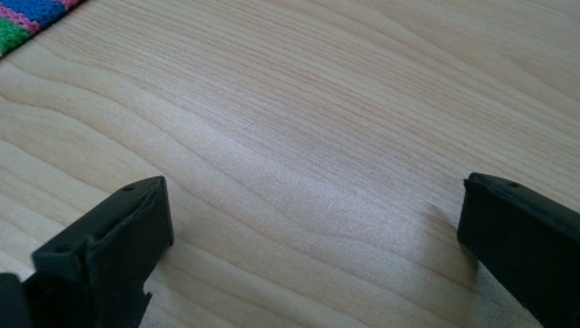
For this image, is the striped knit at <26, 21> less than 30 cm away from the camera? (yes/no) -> Yes
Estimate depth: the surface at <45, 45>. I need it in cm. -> 13.6 cm
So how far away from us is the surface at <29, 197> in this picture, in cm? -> 10.3 cm
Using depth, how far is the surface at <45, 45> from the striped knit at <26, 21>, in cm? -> 1.2 cm
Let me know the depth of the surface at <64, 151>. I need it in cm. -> 11.1 cm
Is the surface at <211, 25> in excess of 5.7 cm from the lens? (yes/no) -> Yes
